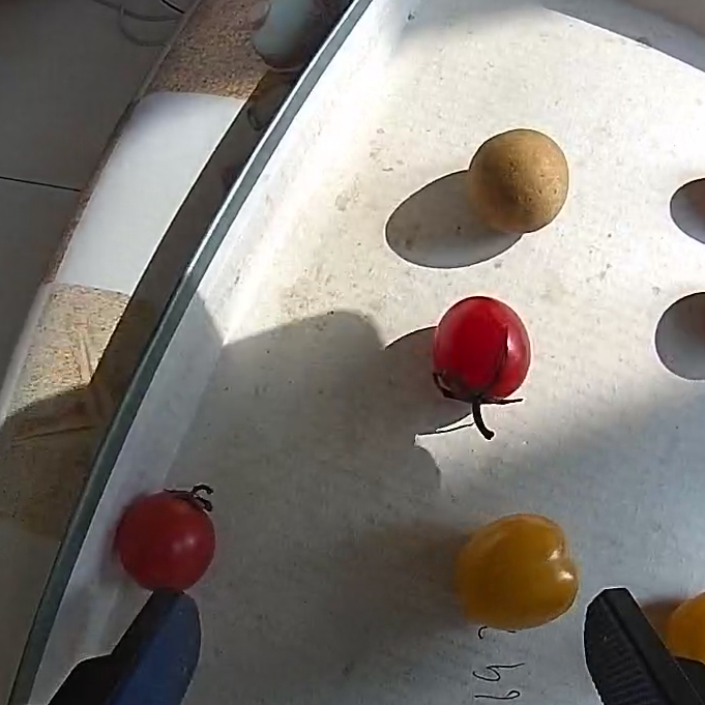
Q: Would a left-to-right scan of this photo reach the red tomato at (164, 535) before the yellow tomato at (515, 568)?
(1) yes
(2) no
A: (1) yes
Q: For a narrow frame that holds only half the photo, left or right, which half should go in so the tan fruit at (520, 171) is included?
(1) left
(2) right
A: (2) right
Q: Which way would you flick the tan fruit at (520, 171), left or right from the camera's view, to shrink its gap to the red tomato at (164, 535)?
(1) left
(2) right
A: (1) left
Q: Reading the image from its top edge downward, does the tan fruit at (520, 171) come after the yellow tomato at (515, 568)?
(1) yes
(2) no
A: (2) no
